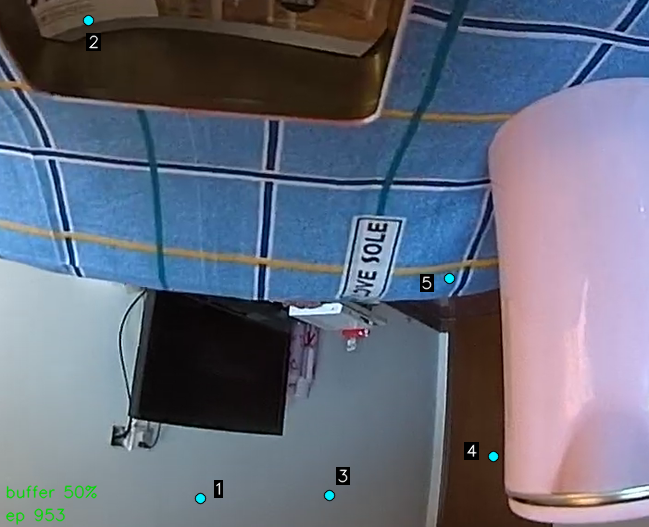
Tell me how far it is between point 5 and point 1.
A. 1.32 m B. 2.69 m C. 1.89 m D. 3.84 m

C

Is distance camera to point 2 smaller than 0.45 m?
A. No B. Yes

B

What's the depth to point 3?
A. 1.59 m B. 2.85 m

B

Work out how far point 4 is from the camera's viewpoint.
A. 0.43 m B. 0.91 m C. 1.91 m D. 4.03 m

D

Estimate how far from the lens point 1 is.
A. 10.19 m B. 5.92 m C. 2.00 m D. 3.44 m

C

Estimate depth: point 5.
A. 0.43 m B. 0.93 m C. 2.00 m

A

